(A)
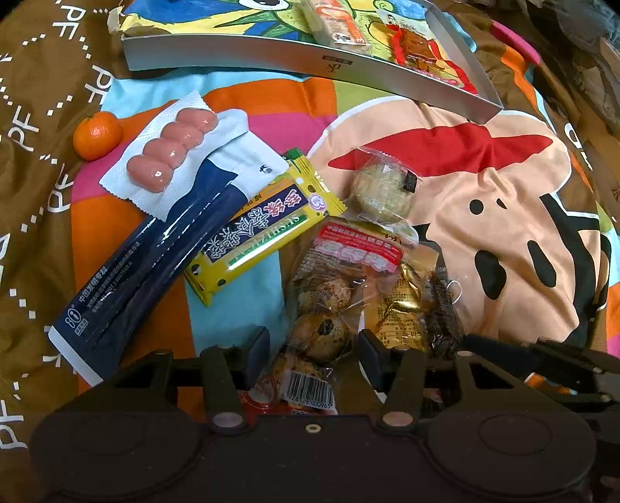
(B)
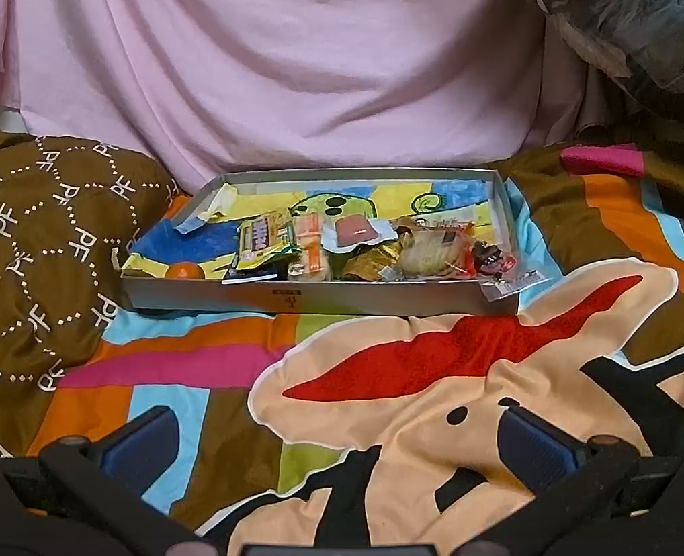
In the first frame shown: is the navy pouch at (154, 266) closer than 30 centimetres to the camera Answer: Yes.
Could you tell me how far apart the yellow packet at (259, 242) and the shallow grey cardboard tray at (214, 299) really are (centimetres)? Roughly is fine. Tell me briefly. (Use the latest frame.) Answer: approx 6 centimetres
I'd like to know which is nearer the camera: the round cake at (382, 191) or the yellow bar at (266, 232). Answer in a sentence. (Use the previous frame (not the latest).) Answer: The nearer one is the yellow bar.
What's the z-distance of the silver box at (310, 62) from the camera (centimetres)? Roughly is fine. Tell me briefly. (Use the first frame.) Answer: Depth: 18 centimetres.
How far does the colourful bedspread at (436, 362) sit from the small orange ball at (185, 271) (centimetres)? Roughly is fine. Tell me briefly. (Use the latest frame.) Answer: About 23 centimetres apart.
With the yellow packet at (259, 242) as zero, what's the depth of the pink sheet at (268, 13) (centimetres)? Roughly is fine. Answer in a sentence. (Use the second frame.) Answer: The pink sheet at (268, 13) sits 16 centimetres further back.
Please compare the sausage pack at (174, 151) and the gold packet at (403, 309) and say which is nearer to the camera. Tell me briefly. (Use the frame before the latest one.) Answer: Should be the sausage pack.
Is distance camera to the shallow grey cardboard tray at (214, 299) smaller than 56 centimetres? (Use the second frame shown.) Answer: Yes.
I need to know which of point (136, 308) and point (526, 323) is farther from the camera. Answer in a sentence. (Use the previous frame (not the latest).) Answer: That would be point (526, 323).
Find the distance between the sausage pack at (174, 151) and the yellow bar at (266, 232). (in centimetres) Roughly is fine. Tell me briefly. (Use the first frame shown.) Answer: 7 centimetres or so.
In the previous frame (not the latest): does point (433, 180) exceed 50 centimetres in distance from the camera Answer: No.
